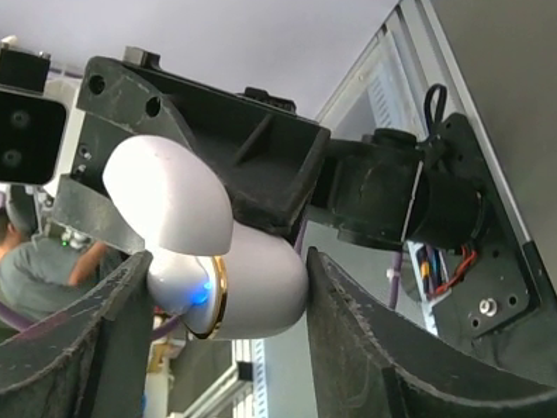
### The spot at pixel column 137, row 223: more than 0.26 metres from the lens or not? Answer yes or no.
No

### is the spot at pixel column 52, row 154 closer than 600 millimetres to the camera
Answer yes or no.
Yes

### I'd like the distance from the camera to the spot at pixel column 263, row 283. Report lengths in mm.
The depth is 128 millimetres.

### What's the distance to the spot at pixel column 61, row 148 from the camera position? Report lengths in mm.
248 millimetres, roughly.

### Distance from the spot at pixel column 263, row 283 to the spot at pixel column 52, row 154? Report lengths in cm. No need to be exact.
About 16 centimetres.

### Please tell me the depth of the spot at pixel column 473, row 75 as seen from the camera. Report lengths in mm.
Depth: 519 millimetres.

